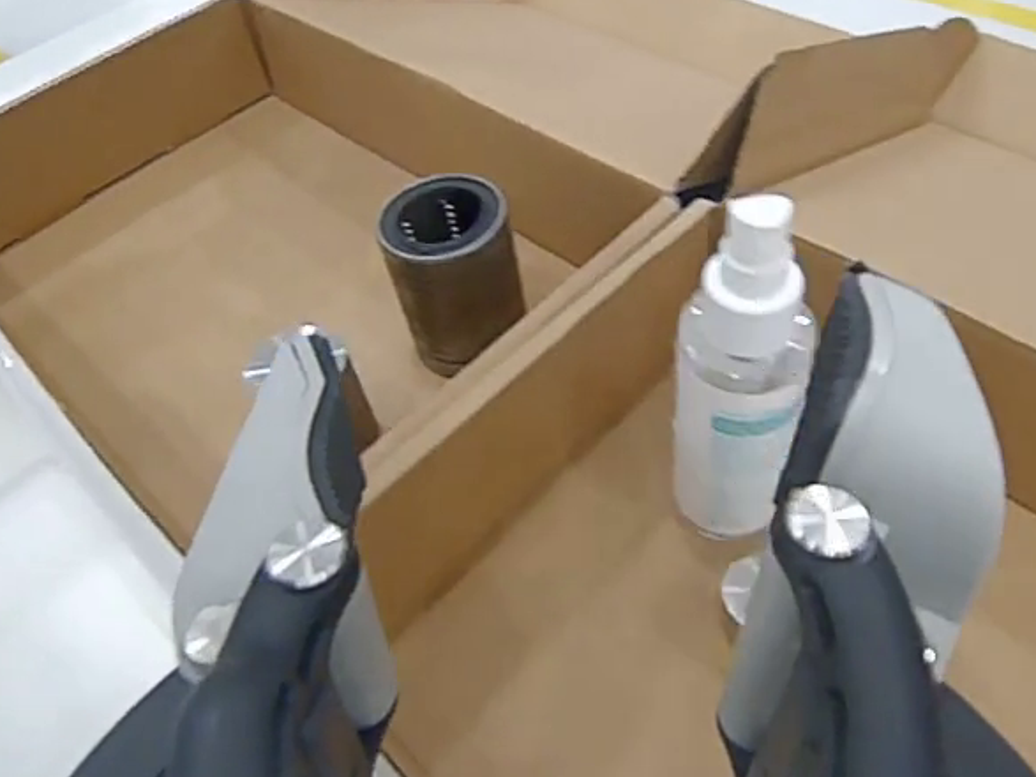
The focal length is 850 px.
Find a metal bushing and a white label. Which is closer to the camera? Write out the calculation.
Metal bushing: pixel (454, 295), depth ≈ 32.8 cm
White label: pixel (736, 438), depth ≈ 25.5 cm
Comparison: 25.5 < 32.8
Answer: white label
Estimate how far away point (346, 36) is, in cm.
44.0
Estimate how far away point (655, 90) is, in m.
0.460
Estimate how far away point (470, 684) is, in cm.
27.7
